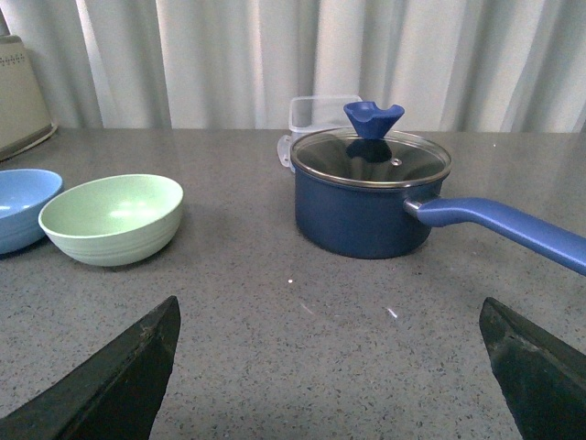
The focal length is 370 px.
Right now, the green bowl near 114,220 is 38.8 centimetres from the gripper tips.
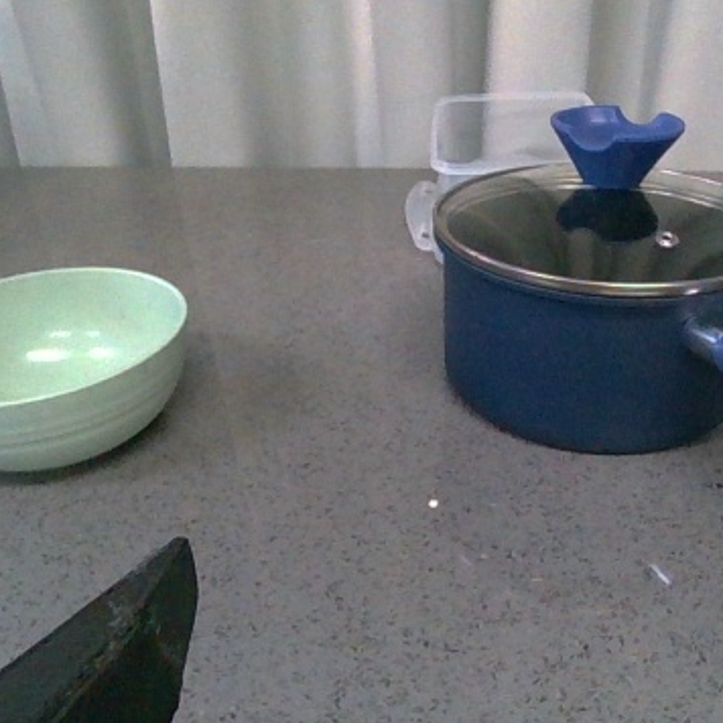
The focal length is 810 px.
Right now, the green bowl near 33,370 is 39.0 centimetres from the gripper tips.
